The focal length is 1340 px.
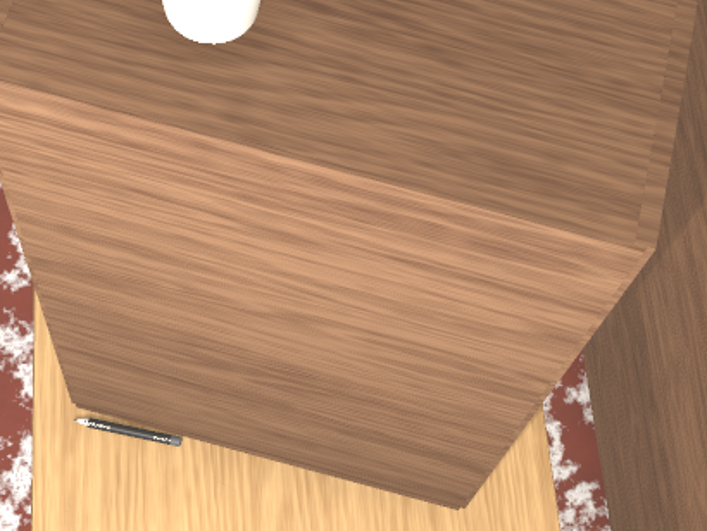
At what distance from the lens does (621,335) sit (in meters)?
1.992

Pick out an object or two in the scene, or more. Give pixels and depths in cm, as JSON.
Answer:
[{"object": "pen", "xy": [131, 431], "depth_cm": 141.8}]

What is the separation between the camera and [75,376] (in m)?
1.333

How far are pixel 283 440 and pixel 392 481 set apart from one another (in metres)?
0.127

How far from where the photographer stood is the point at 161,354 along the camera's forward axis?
1205mm

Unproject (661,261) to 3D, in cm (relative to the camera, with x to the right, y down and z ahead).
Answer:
(41.7, -0.6, 181.1)

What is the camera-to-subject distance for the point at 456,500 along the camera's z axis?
1.397 m

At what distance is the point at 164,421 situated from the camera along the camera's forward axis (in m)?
1.398

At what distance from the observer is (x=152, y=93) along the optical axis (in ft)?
2.692

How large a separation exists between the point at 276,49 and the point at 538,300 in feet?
0.807

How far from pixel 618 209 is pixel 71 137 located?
1.146 feet

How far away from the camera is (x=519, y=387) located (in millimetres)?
1060

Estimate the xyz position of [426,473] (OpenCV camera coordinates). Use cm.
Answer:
(7.3, 20.7, 133.4)

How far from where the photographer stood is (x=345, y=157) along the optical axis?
816 mm

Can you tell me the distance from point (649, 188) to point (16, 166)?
1.398 ft
